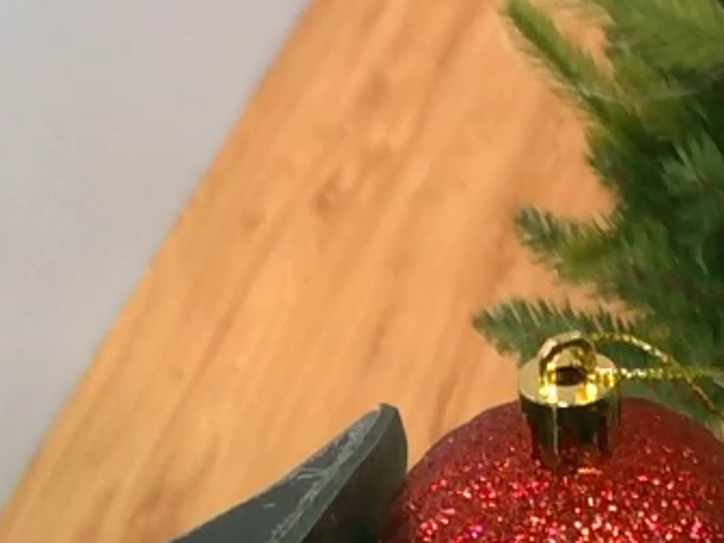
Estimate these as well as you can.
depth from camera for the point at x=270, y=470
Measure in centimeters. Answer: 69.8
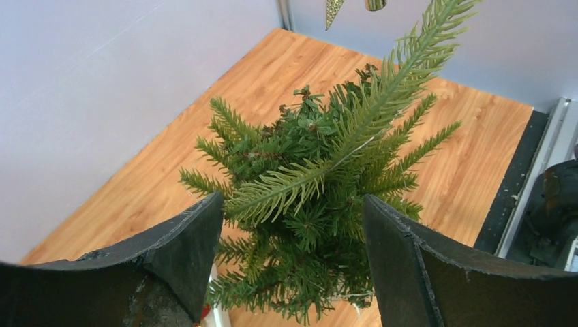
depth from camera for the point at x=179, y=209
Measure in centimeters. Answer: 60.7
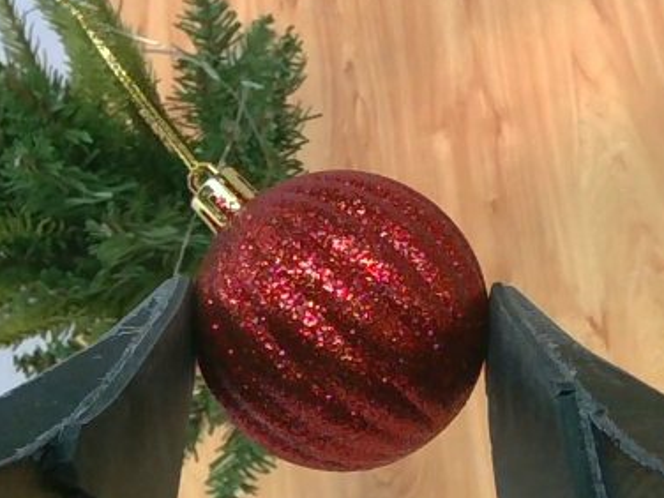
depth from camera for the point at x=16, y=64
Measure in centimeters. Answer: 25.5
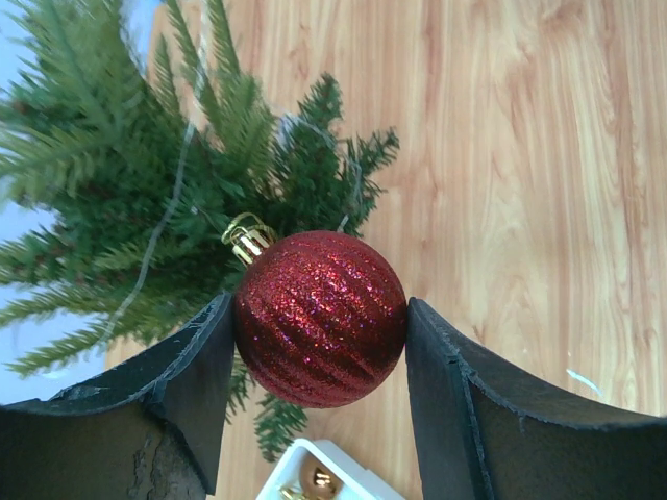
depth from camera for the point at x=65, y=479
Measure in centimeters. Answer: 5.1
